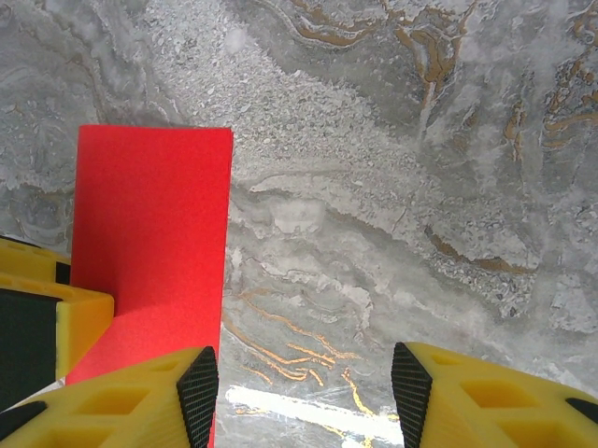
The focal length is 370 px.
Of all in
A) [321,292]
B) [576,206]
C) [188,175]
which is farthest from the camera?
[188,175]

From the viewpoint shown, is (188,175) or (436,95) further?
(188,175)

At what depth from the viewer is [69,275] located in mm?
204

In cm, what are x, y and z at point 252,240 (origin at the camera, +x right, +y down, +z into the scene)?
(-2.2, 0.8, 17.3)

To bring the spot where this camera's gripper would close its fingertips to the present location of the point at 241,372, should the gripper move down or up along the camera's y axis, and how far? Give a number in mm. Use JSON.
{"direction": "down", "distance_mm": 36}

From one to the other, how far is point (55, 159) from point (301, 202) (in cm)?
17.1

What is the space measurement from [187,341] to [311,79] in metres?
0.142

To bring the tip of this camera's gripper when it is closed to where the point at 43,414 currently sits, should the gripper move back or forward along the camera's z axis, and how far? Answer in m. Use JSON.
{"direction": "back", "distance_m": 0.032}

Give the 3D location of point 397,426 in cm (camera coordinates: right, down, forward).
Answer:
(3.9, 8.2, 14.7)

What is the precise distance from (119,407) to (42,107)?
235mm

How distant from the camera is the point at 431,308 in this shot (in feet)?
0.466

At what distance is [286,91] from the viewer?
167 millimetres

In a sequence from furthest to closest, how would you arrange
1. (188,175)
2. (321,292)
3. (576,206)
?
(188,175) → (321,292) → (576,206)

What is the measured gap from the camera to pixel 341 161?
0.156 m

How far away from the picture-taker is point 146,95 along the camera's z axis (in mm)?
199

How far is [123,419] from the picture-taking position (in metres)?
0.059

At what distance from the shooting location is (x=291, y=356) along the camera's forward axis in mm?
165

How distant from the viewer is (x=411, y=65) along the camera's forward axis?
5.73 inches

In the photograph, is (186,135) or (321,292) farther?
(186,135)

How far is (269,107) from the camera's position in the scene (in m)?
0.170

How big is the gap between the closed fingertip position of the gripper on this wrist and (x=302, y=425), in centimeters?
8.8

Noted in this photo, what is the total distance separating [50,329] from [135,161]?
8.8 centimetres

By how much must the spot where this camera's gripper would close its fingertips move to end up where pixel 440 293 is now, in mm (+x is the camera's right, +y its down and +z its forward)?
(53, -9, 48)

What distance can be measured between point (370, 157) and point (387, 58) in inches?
1.62

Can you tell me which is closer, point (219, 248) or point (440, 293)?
point (440, 293)

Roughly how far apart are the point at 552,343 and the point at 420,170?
0.254 ft

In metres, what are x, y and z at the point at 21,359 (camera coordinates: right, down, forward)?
(-0.110, 0.054, 0.143)
